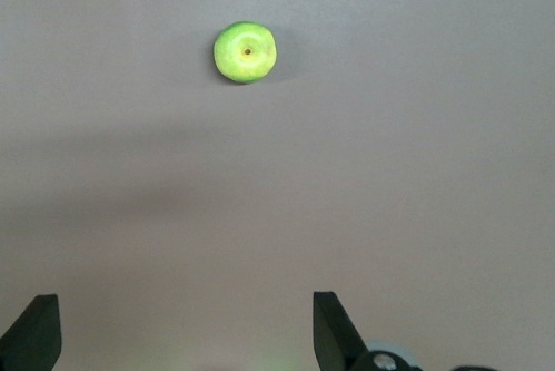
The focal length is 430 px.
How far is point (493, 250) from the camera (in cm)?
65.8
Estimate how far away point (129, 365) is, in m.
0.708
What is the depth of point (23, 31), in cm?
59.9
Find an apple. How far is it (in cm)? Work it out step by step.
Position in the image: (246, 48)
Edges: (245, 21), (245, 83)
Apparent size = 83 - 21 = 62 px
Actual size ≈ 7.7 cm
Distance from the camera = focal length × actual size / apparent size = 430 × 7.7 / 62 = 53.4 cm
